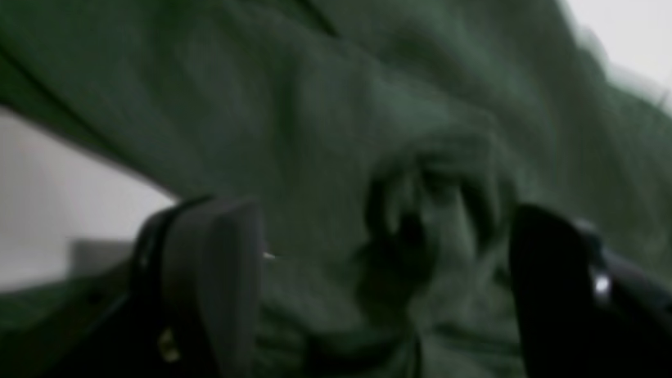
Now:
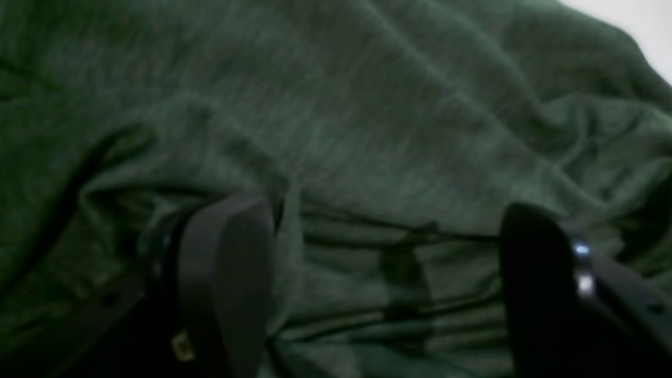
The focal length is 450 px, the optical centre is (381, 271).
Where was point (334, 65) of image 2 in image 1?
[548, 140]
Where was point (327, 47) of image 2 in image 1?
[548, 127]
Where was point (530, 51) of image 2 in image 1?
out of view
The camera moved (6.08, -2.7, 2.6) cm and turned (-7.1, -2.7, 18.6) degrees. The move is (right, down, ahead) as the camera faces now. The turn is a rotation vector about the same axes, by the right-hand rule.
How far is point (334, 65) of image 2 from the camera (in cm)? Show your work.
Match in image 1: (548, 140)
Lens distortion: small
Corrected for the turn = (548, 140) rotated by (7.1, 2.7, -18.6) degrees = (518, 21)
Shift in x = 518 - 334 = 184 px
Pixels from centre = 518 - 381 = 137 px
Depth = (focal length * move right - pixels from centre * move ahead) / shift = (450 * 6.08 - 137 * 2.6) / 184 = (2736 - 356.2) / 184 = 2379.8 / 184 = 12.9 cm
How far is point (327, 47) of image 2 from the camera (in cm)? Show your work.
Match in image 1: (548, 127)
Lens distortion: small
Corrected for the turn = (548, 127) rotated by (7.1, 2.7, -18.6) degrees = (514, 7)
Shift in x = 514 - 327 = 187 px
Pixels from centre = 514 - 381 = 133 px
Depth = (focal length * move right - pixels from centre * move ahead) / shift = (450 * 6.08 - 133 * 2.6) / 187 = (2736 - 345.8) / 187 = 2390.2 / 187 = 12.8 cm
